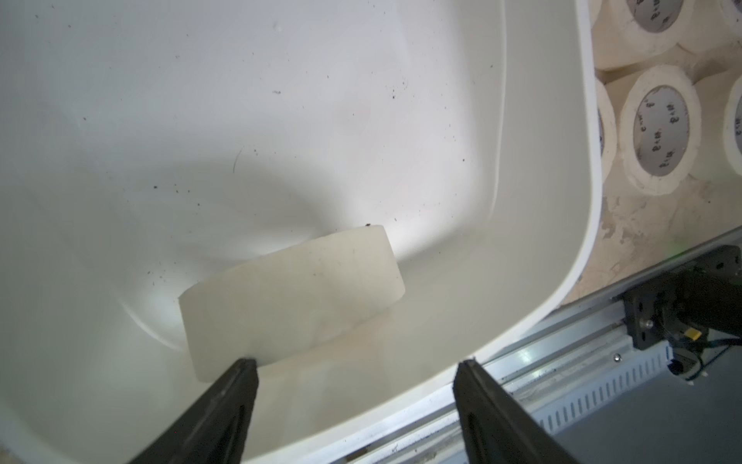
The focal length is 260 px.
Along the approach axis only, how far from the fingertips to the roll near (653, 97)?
The roll near (653, 97): 220 millimeters.

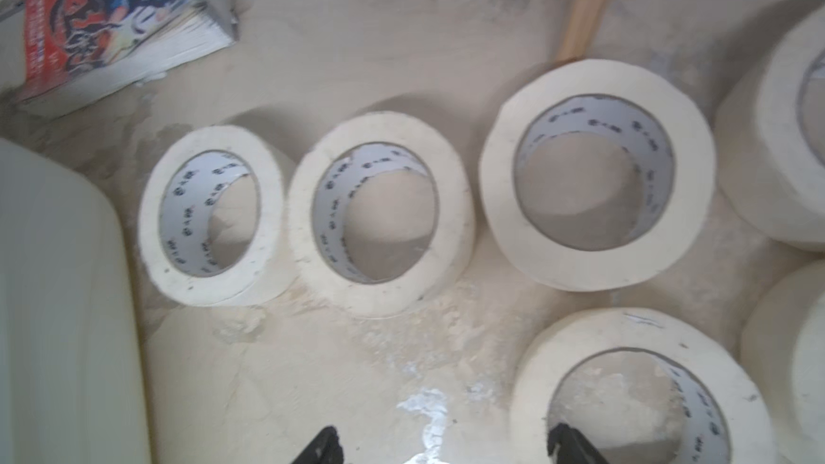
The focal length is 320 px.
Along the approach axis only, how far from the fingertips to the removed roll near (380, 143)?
The removed roll near (380, 143): 142 millimeters.

